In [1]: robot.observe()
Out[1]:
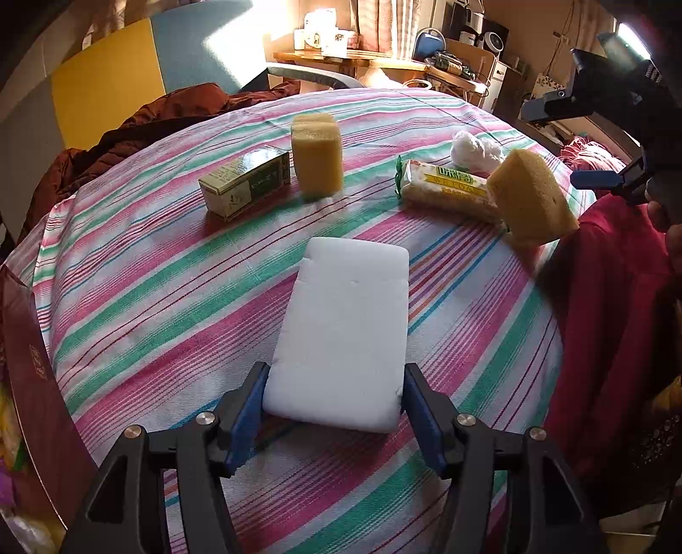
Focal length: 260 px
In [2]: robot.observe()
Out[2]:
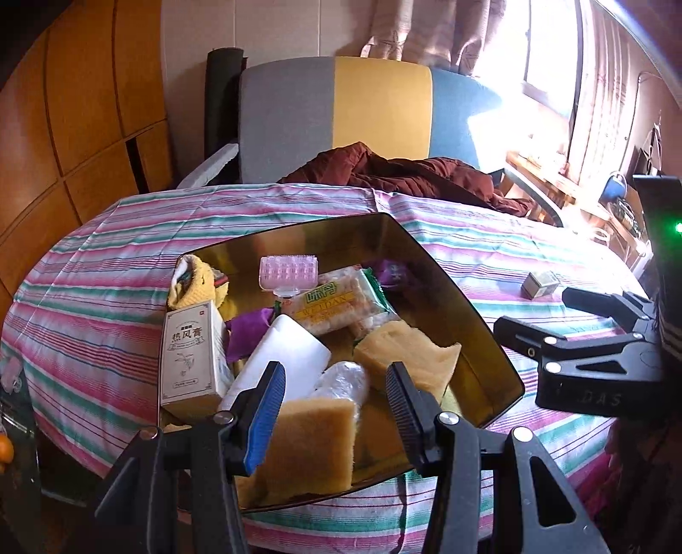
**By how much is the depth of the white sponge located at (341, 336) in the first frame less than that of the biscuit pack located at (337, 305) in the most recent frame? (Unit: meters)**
0.130

